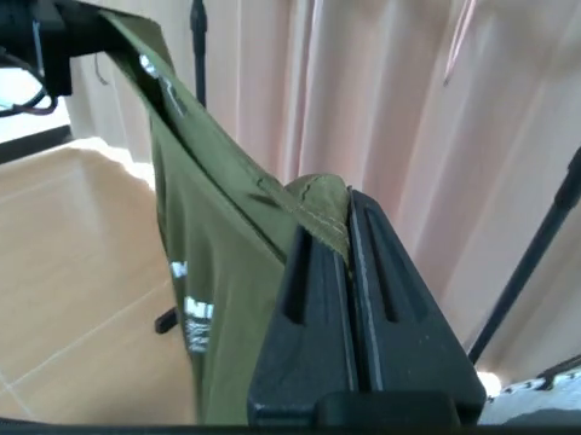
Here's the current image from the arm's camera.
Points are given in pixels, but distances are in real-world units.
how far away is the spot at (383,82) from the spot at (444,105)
13.6 centimeters

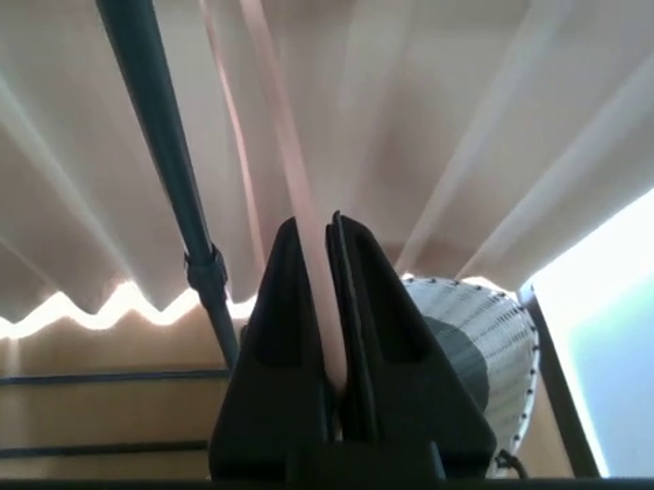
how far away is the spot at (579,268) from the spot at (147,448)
104.1 centimeters

